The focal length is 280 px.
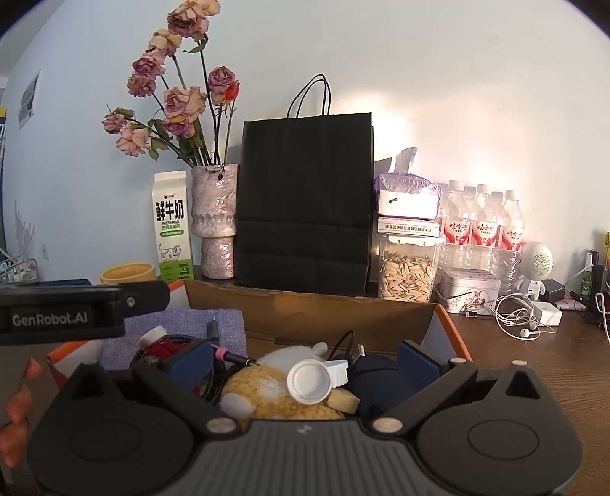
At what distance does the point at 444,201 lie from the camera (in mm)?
493

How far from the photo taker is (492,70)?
1.270 ft

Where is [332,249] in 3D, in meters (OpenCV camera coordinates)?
(0.047, -0.046, 0.492)

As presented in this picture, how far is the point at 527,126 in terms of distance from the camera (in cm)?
40.2

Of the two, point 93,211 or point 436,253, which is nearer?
point 436,253

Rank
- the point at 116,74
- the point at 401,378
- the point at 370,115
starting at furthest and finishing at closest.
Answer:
the point at 116,74, the point at 370,115, the point at 401,378

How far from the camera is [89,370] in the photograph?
66 mm

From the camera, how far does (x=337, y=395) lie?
6.99 inches

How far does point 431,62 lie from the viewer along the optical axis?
427 mm

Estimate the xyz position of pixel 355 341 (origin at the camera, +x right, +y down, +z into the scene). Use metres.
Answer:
(0.059, 0.078, 0.328)

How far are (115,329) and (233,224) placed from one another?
1.518 feet

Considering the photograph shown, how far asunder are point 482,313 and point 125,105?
3.679 feet

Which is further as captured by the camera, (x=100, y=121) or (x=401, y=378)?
(x=100, y=121)

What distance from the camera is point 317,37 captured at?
471 mm

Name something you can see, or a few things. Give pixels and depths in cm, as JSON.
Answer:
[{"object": "white cap", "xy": [310, 384], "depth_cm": 17.5}, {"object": "yellow plush toy", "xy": [275, 397], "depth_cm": 17.8}, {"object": "cardboard box", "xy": [313, 309], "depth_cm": 32.7}]

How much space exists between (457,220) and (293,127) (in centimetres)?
35.1

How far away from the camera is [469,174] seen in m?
0.480

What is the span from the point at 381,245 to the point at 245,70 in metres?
0.520
